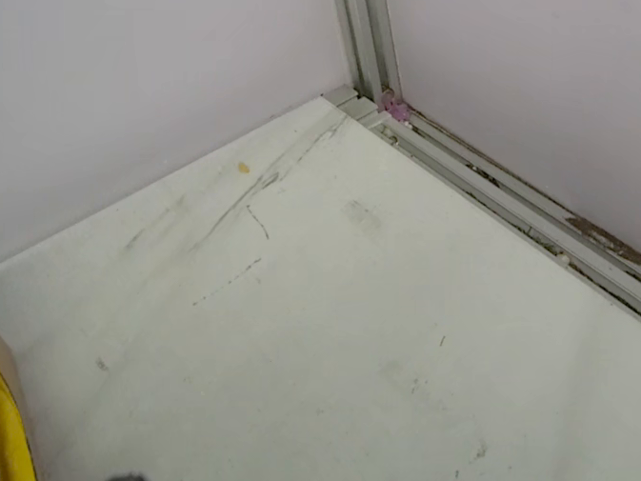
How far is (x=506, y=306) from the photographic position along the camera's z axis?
333mm

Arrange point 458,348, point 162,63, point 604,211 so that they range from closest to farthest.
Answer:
point 458,348, point 604,211, point 162,63

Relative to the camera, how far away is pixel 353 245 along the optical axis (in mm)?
391

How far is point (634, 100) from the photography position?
32.7 centimetres

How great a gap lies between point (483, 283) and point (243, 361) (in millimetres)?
129

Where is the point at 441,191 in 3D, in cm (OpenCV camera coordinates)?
(7.9, -3.0, 40.6)

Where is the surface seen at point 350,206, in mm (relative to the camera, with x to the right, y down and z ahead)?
(22, -22, 417)

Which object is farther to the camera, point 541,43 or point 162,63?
point 162,63

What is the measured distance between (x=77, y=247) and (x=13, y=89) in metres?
0.10

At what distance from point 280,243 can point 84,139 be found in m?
0.16

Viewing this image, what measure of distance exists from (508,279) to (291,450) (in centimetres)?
13.5

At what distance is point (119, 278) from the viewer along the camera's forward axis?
16.47 inches

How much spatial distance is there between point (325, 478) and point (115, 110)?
11.29 inches

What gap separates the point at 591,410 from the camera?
0.928 feet

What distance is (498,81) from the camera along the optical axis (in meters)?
0.42

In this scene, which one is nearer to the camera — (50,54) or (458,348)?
(458,348)

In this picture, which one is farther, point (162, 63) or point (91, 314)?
point (162, 63)

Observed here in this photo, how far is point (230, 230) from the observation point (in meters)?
0.42

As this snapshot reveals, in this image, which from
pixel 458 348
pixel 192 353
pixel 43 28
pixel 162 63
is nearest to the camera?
pixel 458 348

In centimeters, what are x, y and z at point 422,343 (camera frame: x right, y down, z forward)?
(5.4, 4.8, 33.2)

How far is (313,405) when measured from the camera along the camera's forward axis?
1.060 feet

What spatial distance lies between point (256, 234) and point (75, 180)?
148mm

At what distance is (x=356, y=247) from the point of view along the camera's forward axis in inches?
15.36
